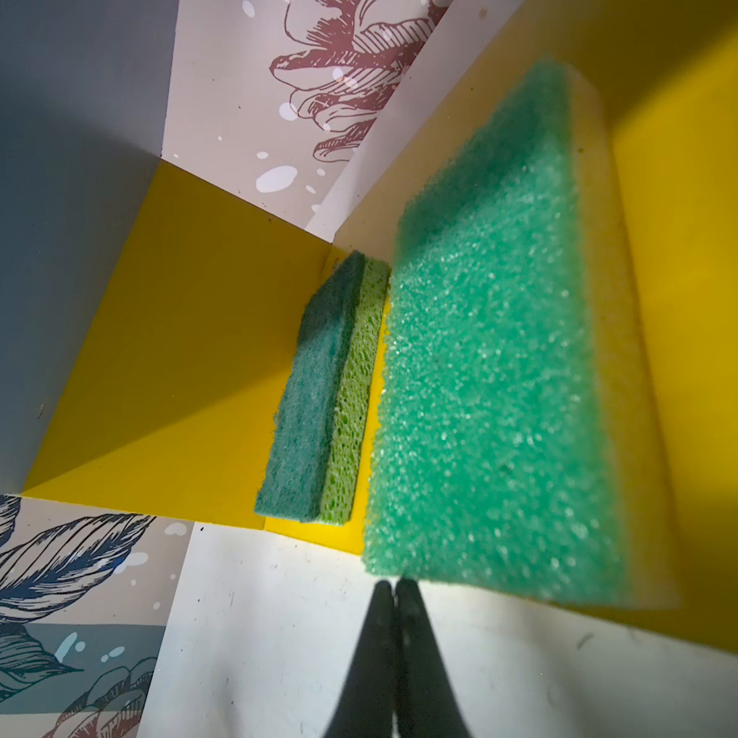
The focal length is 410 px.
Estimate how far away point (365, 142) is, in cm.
36.4
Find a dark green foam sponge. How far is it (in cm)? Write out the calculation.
Location: (294, 478)
Edges: (284, 519), (344, 261)
Apparent size = sqrt((344 - 284)**2 + (519 - 261)**2) = 265 px
Real size ~ 11.4 cm
Distance = focal length * real size / apparent size = 410 * 11.4 / 265 = 17.6 cm
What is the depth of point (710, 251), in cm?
7.6
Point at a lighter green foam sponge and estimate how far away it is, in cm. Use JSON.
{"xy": [519, 493], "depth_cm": 7.2}
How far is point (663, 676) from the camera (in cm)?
7.4
